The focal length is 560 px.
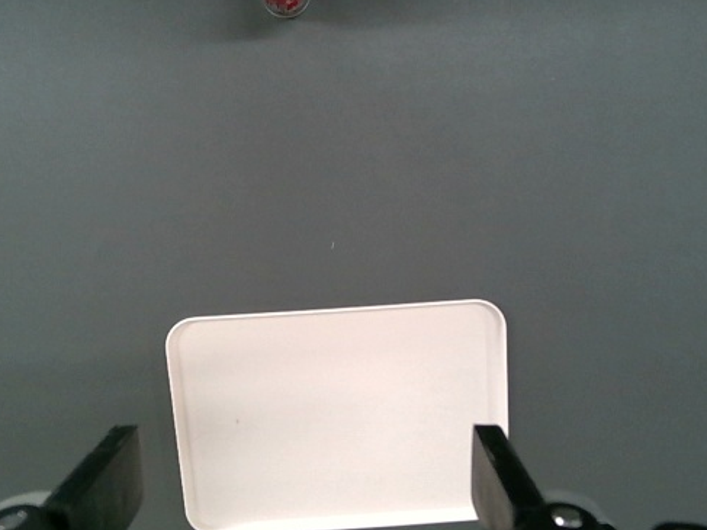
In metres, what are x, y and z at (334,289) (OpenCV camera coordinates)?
(-0.020, 0.025, 0.590)

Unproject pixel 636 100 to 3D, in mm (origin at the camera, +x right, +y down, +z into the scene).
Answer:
(289, -168, 570)

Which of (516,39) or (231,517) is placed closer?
(516,39)

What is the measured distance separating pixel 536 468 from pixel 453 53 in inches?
18.05

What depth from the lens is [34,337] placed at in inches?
22.88

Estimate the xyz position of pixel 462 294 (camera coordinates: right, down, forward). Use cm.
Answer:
(11.4, 3.0, 59.7)

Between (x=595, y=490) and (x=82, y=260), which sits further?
(x=595, y=490)

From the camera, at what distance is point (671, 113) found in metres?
0.57

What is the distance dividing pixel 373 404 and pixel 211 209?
0.27 m

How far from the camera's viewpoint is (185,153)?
1.824 feet

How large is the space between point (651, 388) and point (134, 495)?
622 millimetres

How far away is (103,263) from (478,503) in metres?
0.53

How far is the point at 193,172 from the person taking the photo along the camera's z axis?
56.0cm

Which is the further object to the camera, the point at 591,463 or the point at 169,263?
the point at 591,463

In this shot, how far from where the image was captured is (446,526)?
64.4cm

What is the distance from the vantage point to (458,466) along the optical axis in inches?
24.83

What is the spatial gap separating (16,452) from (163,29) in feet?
1.57

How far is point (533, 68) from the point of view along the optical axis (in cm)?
55.9

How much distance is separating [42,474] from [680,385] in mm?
707

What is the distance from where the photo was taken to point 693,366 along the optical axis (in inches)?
24.57

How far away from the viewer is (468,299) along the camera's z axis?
0.59 m
